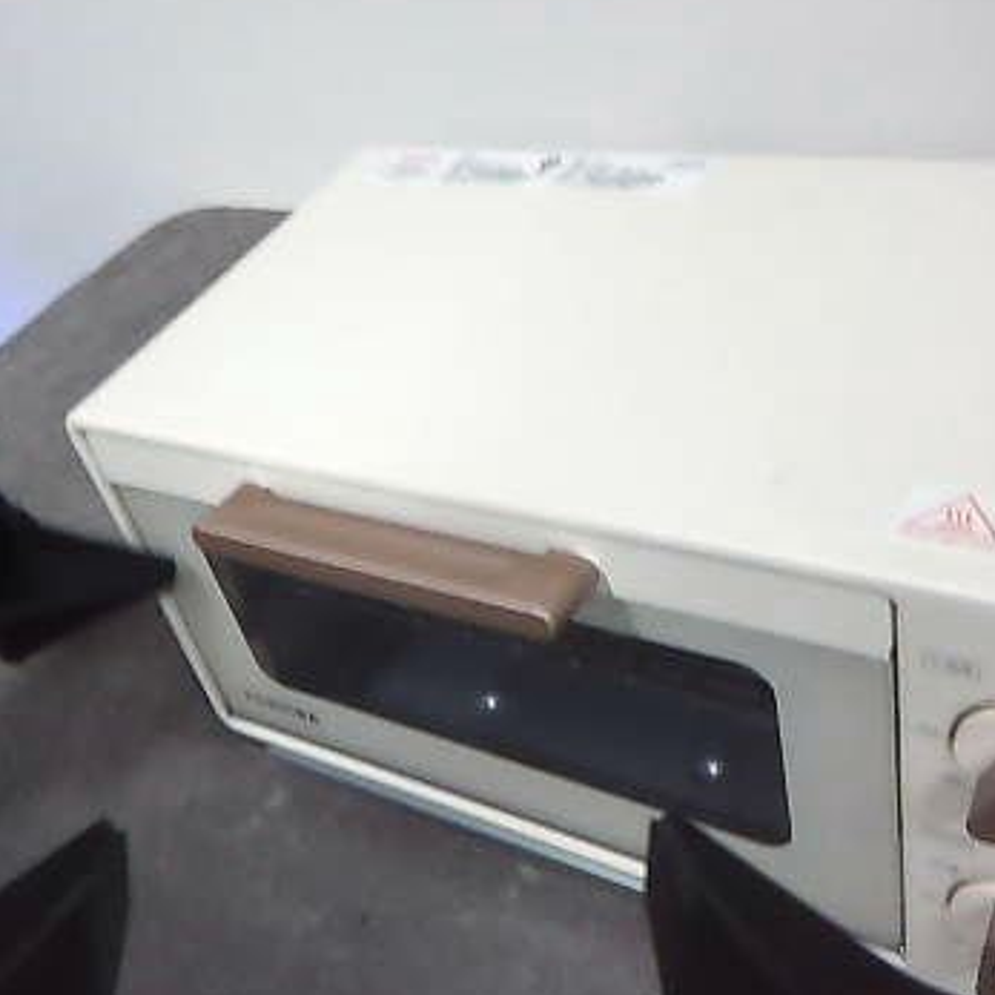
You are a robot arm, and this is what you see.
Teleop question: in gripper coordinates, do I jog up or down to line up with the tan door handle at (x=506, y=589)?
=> down
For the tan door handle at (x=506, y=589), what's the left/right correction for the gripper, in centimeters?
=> right 3.4 cm
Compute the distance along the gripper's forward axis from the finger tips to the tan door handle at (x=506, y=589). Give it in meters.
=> 0.228 m
